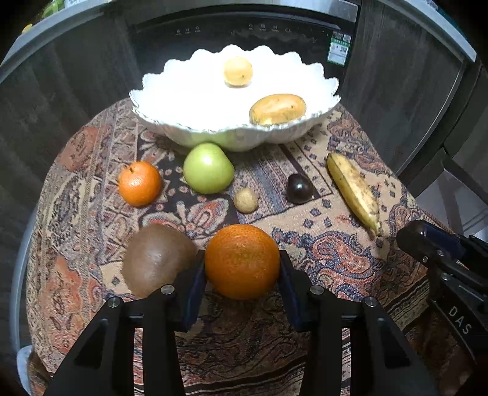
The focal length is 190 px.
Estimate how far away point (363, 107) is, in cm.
36.7
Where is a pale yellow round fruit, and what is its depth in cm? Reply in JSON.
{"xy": [238, 72], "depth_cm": 24.8}
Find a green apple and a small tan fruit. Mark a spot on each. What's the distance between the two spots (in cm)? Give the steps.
Green apple: at (208, 168), depth ≈ 15.8 cm
Small tan fruit: at (245, 199), depth ≈ 16.5 cm
Gap in the image plane ≈ 4.3 cm
Depth gap = 16.5 − 15.8 = 0.7 cm
Distance = √(gap in the image plane² + depth gap²) = √(4.3² + 0.7²) = 4.4 cm
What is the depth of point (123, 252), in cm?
15.7
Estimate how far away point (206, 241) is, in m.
0.163
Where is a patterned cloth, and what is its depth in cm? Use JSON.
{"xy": [335, 261], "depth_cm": 15.0}
